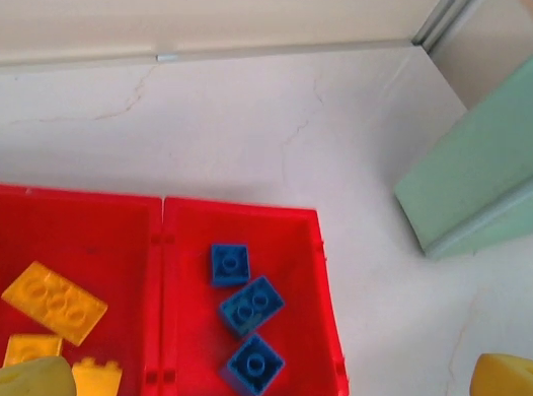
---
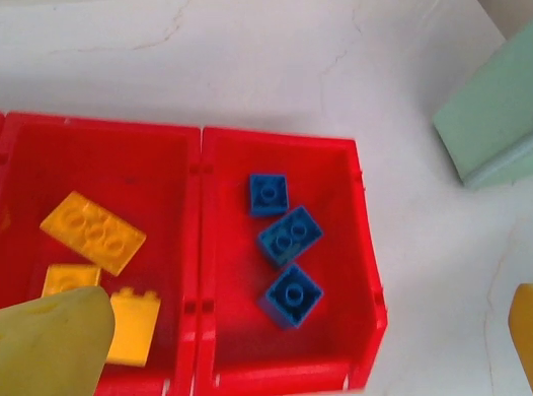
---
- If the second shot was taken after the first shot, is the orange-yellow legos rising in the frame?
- Yes
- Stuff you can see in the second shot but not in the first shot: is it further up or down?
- Down
